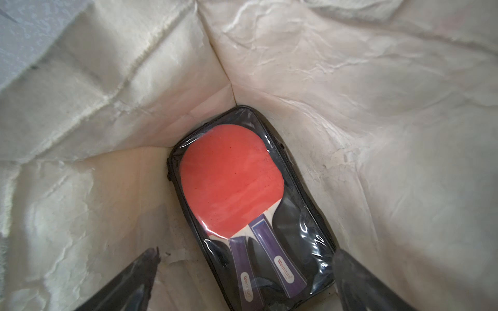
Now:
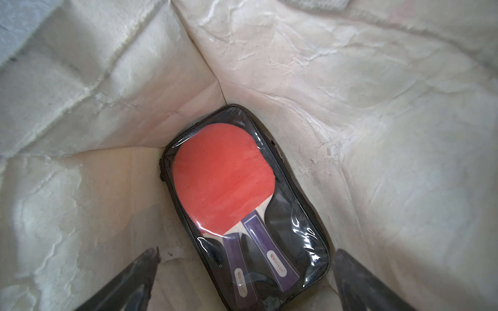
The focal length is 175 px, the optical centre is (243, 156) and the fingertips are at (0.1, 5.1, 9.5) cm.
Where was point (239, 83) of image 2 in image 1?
[253, 86]
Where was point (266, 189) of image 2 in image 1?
[274, 193]
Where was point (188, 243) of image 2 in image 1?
[193, 244]
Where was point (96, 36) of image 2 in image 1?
[118, 43]
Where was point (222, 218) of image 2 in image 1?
[229, 221]
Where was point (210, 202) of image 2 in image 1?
[217, 204]
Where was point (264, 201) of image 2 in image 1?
[273, 205]
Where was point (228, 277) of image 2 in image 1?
[234, 281]
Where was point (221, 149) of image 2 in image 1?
[229, 150]
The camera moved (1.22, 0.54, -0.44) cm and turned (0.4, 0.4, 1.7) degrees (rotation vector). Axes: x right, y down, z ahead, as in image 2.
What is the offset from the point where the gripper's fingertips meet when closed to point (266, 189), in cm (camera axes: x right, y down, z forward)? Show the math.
Match in image 1: (274, 193)
Lens distortion: small
With the camera's turn undone = (274, 193) rotated by (-0.4, -0.4, -1.7) degrees = (274, 193)
Parallax in x = 274 − 266 = 8 px, too small to triangulate
Estimated depth ≈ 26.6 cm
Right of the camera ≈ 3.5 cm
Down from the camera ≈ 4.7 cm
Offset = (right, down, depth) − fingertips = (3.5, 4.7, 26.6) − (0.1, 5.1, 9.5) = (3.4, -0.4, 17.1) cm
Would the fingertips close on that exact spot? no
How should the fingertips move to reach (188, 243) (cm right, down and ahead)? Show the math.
Match in image 1: (193, 244)
Lens distortion: small
With the camera's turn undone = (193, 244) rotated by (-0.4, -0.4, -1.7) degrees = (194, 247)
Parallax in x = 194 − 188 = 6 px, too small to triangulate
Estimated depth ≈ 28.5 cm
Right of the camera ≈ -9.0 cm
Down from the camera ≈ 13.3 cm
Offset = (right, down, depth) − fingertips = (-9.0, 13.3, 28.5) − (0.1, 5.1, 9.5) = (-9.1, 8.2, 19.0) cm
Would the fingertips close on that exact spot? no
